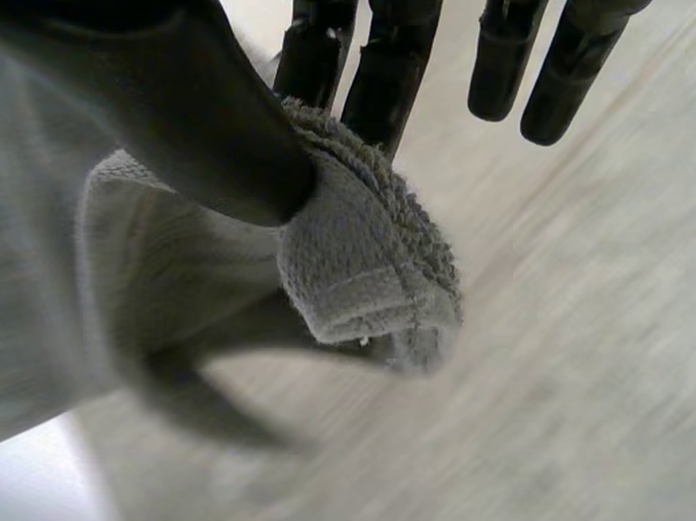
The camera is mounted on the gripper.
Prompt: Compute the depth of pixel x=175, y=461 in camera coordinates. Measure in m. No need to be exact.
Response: roughly 0.66 m

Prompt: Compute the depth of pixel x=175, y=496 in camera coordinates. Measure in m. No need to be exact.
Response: roughly 0.64 m

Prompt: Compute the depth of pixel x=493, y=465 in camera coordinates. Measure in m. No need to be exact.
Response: roughly 0.52 m

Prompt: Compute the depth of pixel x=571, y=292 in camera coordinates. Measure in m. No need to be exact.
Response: roughly 0.57 m

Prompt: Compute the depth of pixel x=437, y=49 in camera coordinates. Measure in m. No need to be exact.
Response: roughly 0.83 m

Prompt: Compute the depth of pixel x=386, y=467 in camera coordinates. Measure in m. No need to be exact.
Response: roughly 0.56 m

